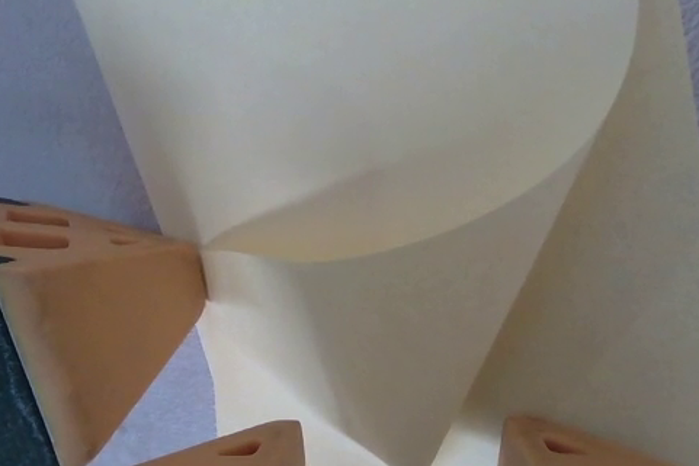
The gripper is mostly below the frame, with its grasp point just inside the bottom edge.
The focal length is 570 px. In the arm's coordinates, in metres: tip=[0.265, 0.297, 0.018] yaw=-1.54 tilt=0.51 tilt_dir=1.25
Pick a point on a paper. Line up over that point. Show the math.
Paper: pixel (364, 86)
Where the gripper would land: (423, 423)
Gap right in the image ≈ -0.009 m
Gap up in the image ≈ 0.057 m
Image right, in the arm's axes = (cos(yaw), sin(yaw)) = (cos(-1.54), sin(-1.54)) = (0.031, -1.000)
Image up, in the arm's axes = (-sin(yaw), cos(yaw)) = (1.000, 0.031)
Move = gap right × image right + gap up × image up = -0.009 × (0.031, -1.000) + 0.057 × (1.000, 0.031) = (0.057, 0.011) m
Goal = tip + move = (0.265, 0.297) + (0.057, 0.011) = (0.322, 0.308) m
Length of the move = √(0.057² + 0.011²) = 0.058 m
Lined up already (within 0.02 m)? 0.058 ≥ 0.02, so no
